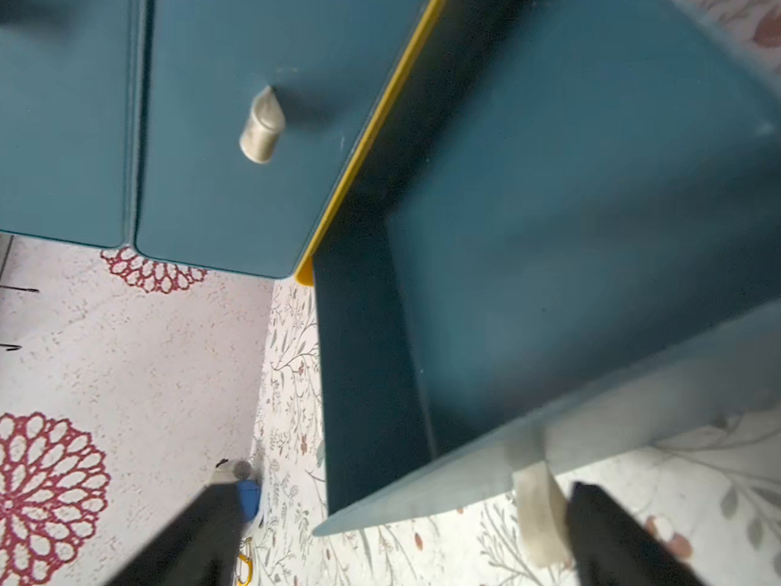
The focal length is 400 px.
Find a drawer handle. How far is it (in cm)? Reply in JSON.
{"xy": [264, 127], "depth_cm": 12.6}
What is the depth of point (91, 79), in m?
0.13
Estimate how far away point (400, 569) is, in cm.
22.5
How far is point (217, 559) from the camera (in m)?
0.09
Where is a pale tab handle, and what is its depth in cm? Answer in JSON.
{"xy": [542, 504], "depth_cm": 10.8}
